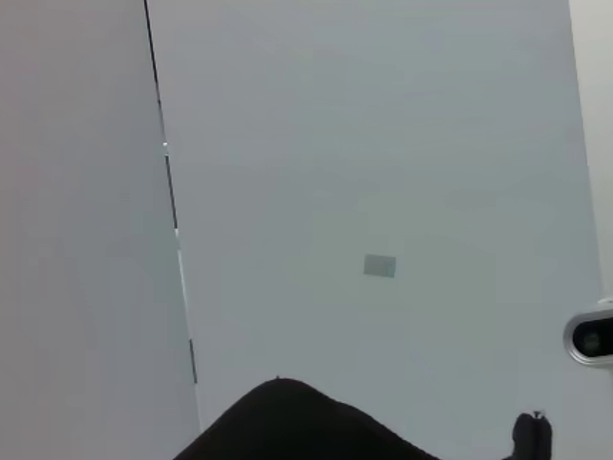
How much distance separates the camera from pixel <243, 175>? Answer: 88.8 centimetres
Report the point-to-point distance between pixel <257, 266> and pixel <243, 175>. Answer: 9.5 centimetres
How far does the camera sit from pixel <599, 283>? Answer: 81.6 centimetres
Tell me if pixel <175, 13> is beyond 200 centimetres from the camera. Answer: no
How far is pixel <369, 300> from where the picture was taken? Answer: 86.2 centimetres
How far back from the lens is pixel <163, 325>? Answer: 85.5 centimetres
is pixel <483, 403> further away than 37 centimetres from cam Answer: yes
